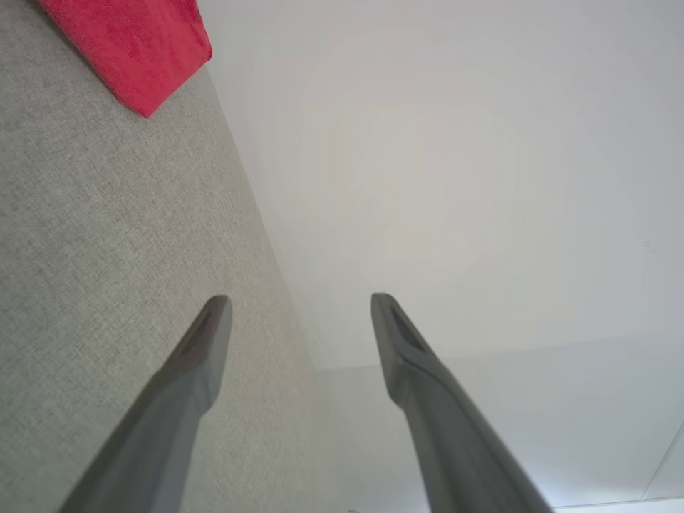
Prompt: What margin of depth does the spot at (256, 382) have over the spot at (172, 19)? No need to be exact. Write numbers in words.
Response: eleven centimetres

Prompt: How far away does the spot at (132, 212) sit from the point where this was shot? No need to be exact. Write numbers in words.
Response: eighteen centimetres

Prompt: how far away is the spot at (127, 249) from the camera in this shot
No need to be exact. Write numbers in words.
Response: seventeen centimetres

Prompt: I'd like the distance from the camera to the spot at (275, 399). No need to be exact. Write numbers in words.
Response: thirty-three centimetres

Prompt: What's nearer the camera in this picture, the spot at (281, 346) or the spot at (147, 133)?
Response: the spot at (147, 133)

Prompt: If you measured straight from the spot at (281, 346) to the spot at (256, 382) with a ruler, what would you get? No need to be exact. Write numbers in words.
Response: eight centimetres

